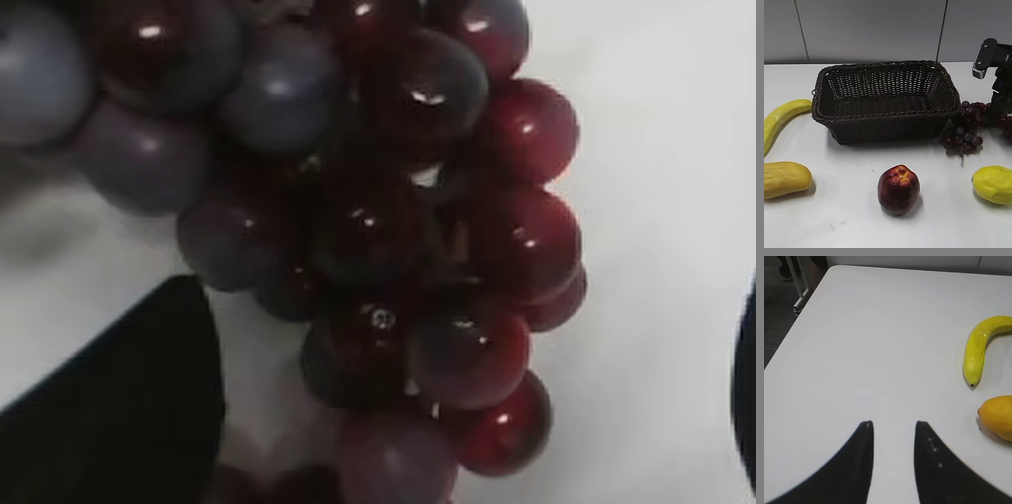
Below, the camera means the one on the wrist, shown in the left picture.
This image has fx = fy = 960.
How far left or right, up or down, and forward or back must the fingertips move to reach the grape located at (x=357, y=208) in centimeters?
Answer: Left 1.6 centimetres, up 1.7 centimetres, forward 0.8 centimetres.
